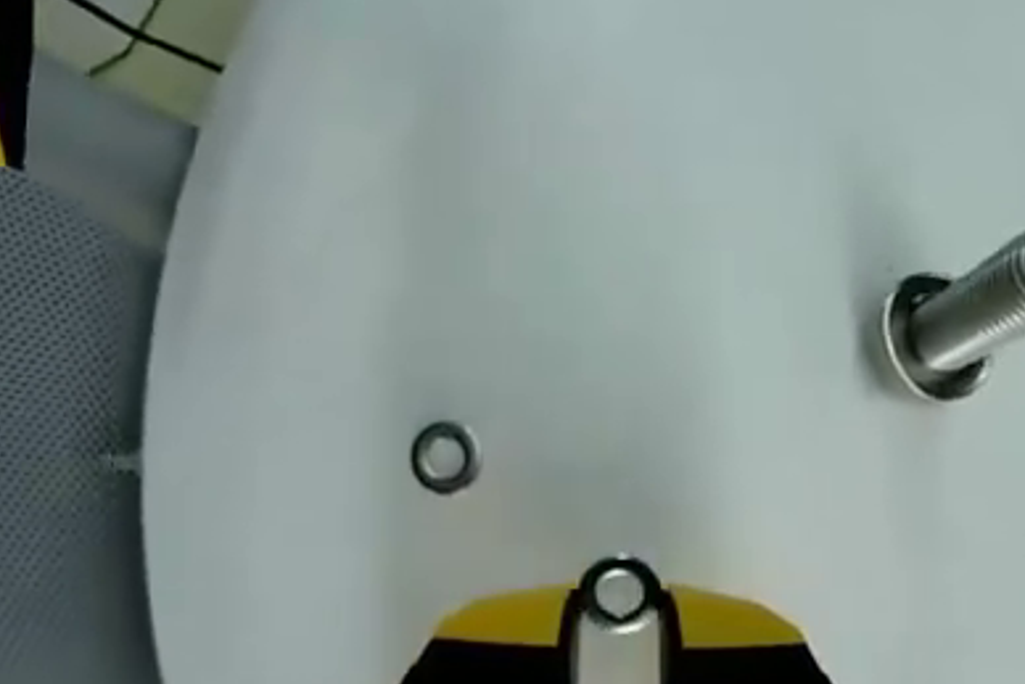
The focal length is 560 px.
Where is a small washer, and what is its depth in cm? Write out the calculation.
Location: (445, 452)
Edges: (431, 424), (457, 490)
Size in pixels = sqrt((457 - 431)^2 + (490 - 424)^2) = 71 px
Actual size ≈ 1.8 cm
Depth = focal length * actual size / size in pixels = 560 * 1.8 / 71 = 14.2 cm
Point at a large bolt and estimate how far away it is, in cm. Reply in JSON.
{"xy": [941, 323], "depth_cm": 11.3}
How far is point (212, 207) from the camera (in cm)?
16.5
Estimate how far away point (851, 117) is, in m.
0.165
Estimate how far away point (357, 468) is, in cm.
14.0
